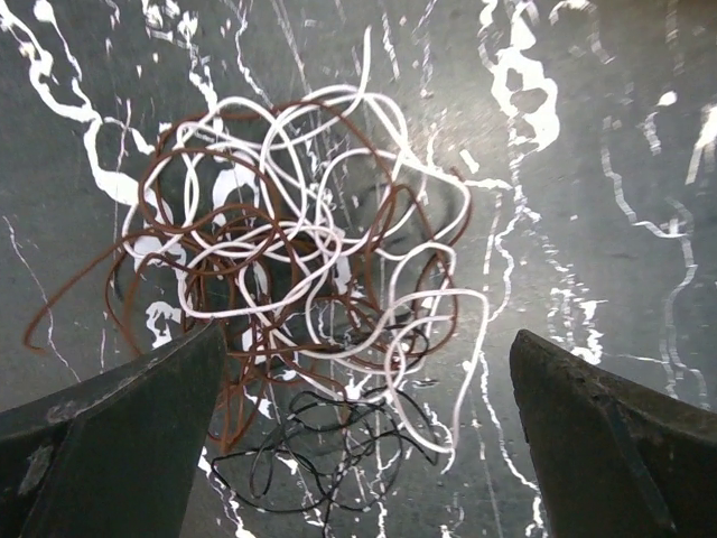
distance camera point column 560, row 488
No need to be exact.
11 cm or so.
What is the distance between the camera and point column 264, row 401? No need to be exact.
Looks like 23 cm.
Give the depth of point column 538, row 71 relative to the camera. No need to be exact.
Approximately 20 cm.
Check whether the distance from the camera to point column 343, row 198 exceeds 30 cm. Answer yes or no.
no
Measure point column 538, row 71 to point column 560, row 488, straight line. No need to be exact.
I'd say 16 cm.
